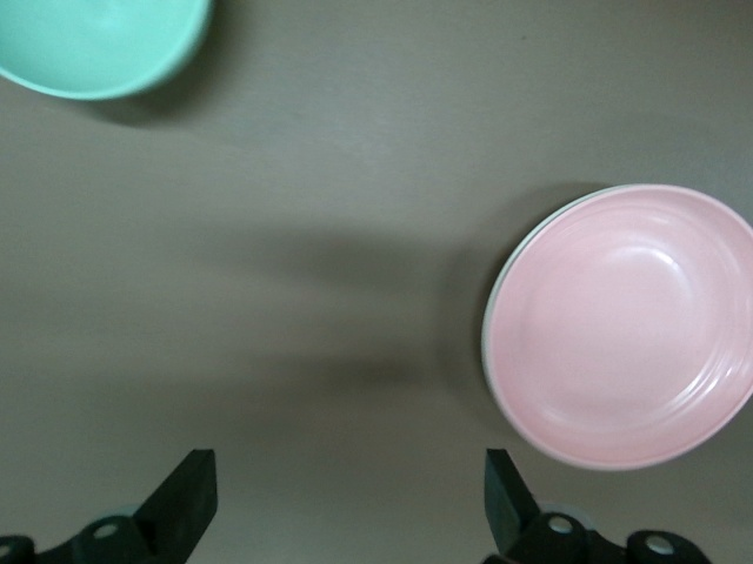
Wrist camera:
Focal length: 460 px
What's the remaining forward stroke to the pink plate at (x=618, y=322) (mm)? Answer in a sentence.
The axial distance from the jaws to the pink plate at (x=618, y=322) is 160 millimeters.
What's the remaining forward stroke to the light blue plate at (x=79, y=49) (mm)? Answer in a sentence.
The axial distance from the jaws to the light blue plate at (x=79, y=49) is 110 millimeters.
Could you tell me how far to the left or right the pink plate at (x=618, y=322) is from the fingers (mm)? Answer in a sentence.
In the left-right direction, the pink plate at (x=618, y=322) is displaced from the claw by 179 millimeters right.
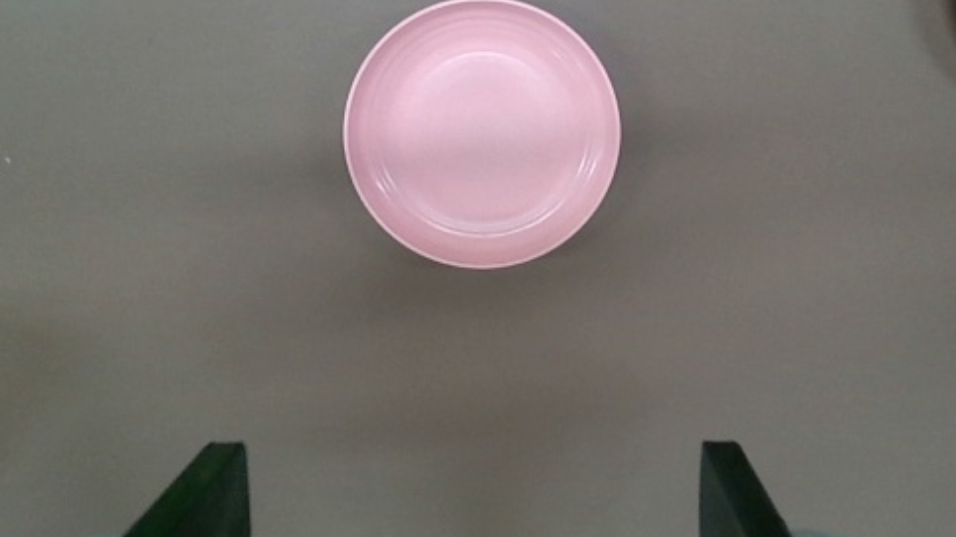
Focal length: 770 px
What's the remaining forward stroke to the pink plate at (x=481, y=125) (mm)? Answer in a sentence.
The axial distance from the jaws to the pink plate at (x=481, y=125) is 412 millimeters.
